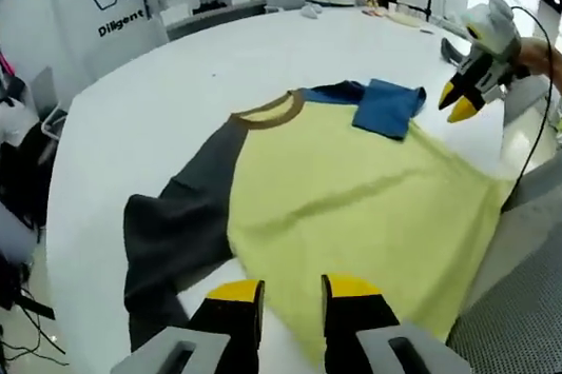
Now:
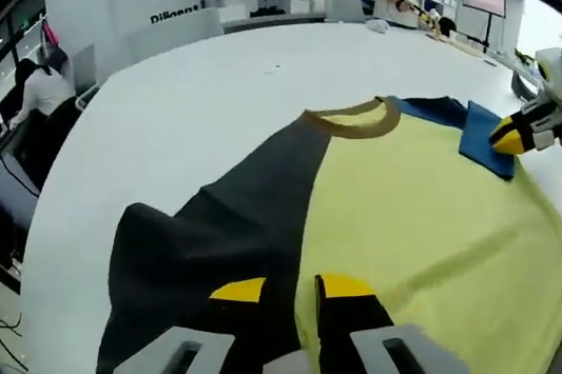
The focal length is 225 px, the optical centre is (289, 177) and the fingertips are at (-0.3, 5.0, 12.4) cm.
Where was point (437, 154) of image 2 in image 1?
[333, 129]
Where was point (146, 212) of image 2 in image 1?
[142, 197]
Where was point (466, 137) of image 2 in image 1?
[361, 111]
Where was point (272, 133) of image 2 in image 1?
[211, 133]
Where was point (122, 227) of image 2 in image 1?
[129, 210]
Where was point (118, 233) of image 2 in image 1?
[126, 215]
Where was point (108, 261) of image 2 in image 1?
[122, 234]
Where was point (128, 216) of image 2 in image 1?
[132, 202]
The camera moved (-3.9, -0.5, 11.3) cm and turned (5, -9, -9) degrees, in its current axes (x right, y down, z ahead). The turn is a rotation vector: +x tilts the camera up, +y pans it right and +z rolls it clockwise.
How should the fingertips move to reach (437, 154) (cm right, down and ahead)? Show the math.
Match in image 1: (333, 129)
Lens distortion: too large to triangulate
Estimated depth: about 20.3 cm
Right of the camera: about 15.9 cm
Down from the camera: about -2.5 cm
From the fingertips = (right, down, depth) - fingertips = (15.9, -2.5, 20.3) - (-0.3, 5.0, 12.4) = (16.2, -7.5, 7.9) cm
Would closing now pinch that exact spot? no
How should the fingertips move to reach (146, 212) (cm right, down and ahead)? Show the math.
Match in image 1: (142, 197)
Lens distortion: too large to triangulate
Estimated depth: about 13.4 cm
Right of the camera: about -10.2 cm
Down from the camera: about 2.4 cm
From the fingertips = (right, down, depth) - fingertips = (-10.2, 2.4, 13.4) - (-0.3, 5.0, 12.4) = (-9.9, -2.6, 1.0) cm
Would closing now pinch that exact spot? no
